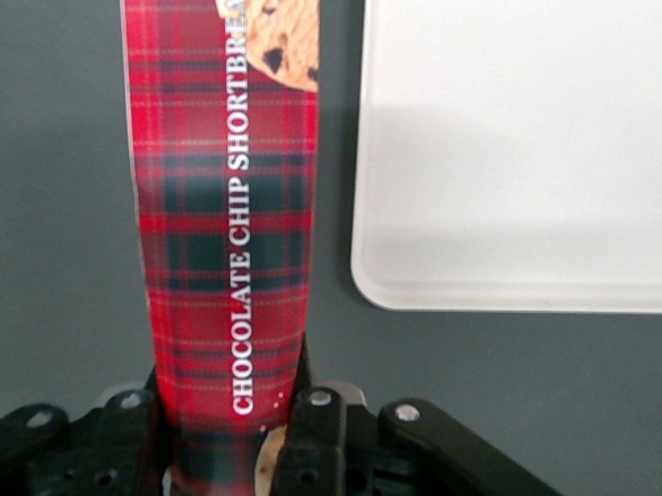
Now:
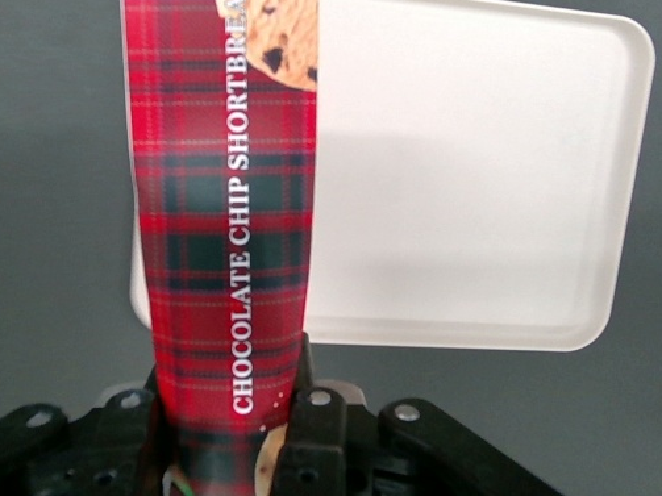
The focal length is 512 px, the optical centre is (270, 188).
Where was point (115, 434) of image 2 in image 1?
on the gripper
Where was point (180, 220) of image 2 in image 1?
moved
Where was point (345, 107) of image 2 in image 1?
[568, 43]
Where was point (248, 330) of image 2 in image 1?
moved
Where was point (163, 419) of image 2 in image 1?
on the gripper
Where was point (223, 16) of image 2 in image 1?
moved
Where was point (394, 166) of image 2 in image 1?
[624, 110]
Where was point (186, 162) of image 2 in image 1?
moved
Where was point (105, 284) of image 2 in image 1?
hidden
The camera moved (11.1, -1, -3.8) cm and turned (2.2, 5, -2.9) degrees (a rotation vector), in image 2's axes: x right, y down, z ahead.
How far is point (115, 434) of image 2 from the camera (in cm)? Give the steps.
Match in image 1: it moves with the camera, so can't triangulate
Estimated depth ≈ 10.2 cm
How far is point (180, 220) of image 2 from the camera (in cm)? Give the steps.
Match in image 1: it moved, so can't triangulate
Estimated depth ≈ 10.3 cm
